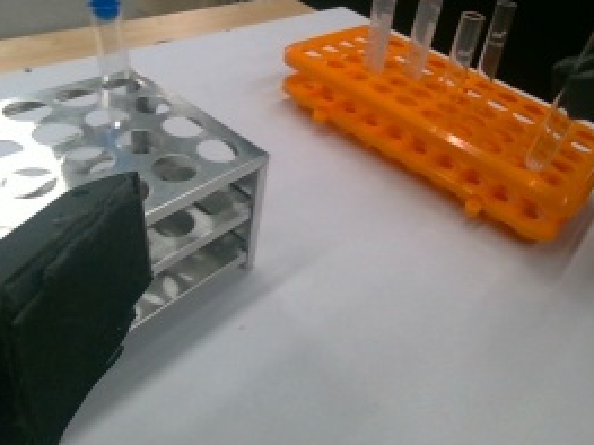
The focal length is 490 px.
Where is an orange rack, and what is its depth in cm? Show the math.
Location: (455, 129)
Edges: (290, 46), (587, 200)
Size in pixels = sqrt((587 - 290)**2 + (200 - 46)**2) = 335 px
Actual size ~ 24.2 cm
Distance from the camera = focal length * actual size / size in pixels = 490 * 24.2 / 335 = 35.4 cm
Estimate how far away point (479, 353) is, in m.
0.252
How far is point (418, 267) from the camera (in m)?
0.292
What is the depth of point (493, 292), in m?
0.288
